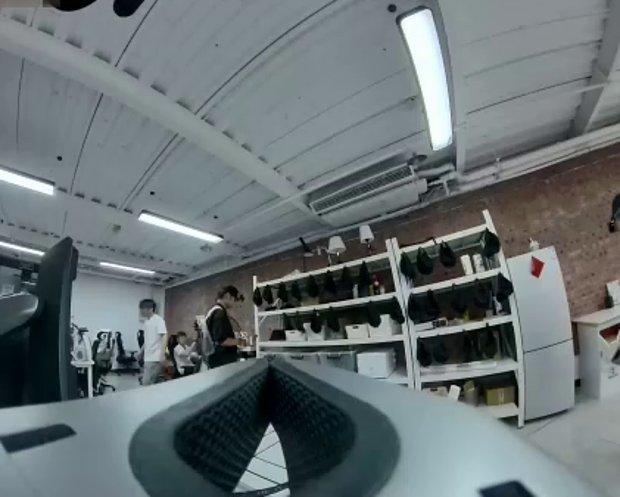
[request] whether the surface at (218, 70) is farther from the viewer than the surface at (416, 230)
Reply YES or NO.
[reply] NO.
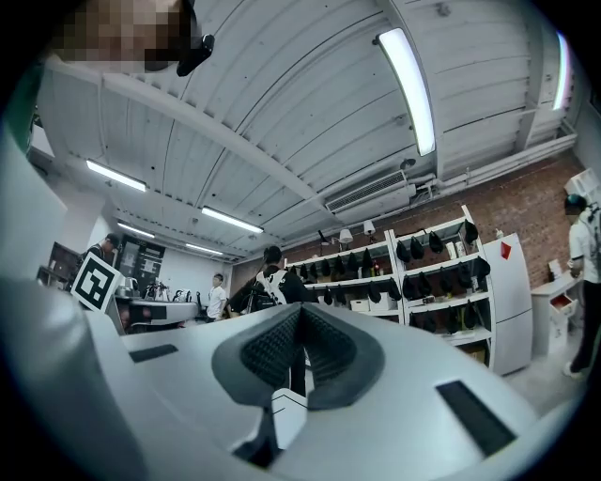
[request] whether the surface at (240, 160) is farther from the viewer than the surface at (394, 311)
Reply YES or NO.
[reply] YES.
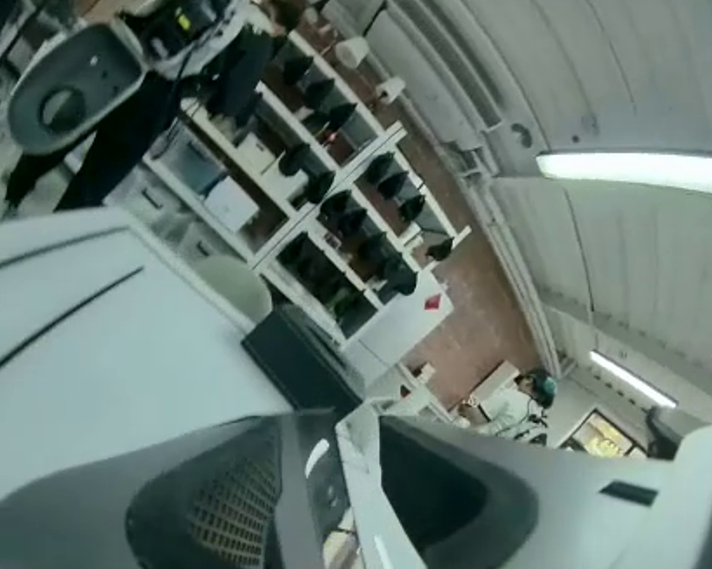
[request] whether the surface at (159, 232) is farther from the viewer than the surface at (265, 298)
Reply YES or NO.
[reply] YES.
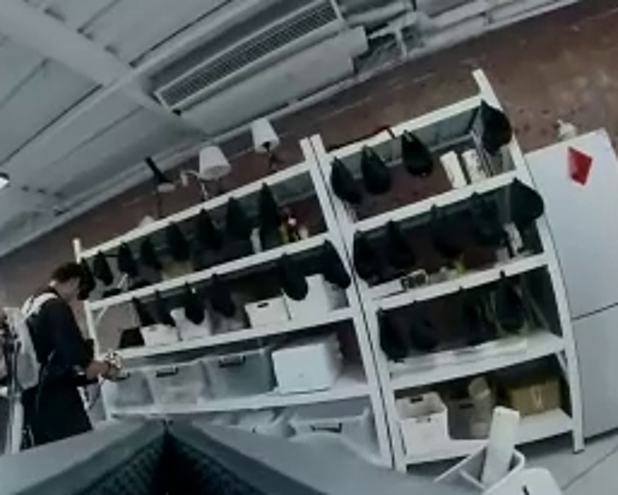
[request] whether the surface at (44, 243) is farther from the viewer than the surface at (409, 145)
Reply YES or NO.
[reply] YES.
